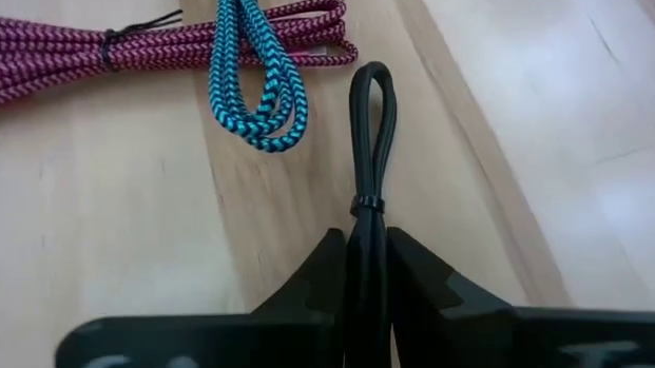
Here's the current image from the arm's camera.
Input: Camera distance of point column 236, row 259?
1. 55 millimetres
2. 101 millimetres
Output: 2. 101 millimetres
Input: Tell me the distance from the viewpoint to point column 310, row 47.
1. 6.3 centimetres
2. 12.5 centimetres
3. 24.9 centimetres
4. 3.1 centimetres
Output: 2. 12.5 centimetres
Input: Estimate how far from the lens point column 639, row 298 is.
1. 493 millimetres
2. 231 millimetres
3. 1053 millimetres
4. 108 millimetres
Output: 4. 108 millimetres
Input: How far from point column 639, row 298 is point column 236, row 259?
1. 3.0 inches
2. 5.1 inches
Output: 2. 5.1 inches
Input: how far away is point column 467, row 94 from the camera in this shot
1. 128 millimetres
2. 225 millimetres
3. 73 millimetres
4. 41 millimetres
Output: 1. 128 millimetres
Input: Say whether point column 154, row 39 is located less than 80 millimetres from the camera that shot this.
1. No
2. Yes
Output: 1. No
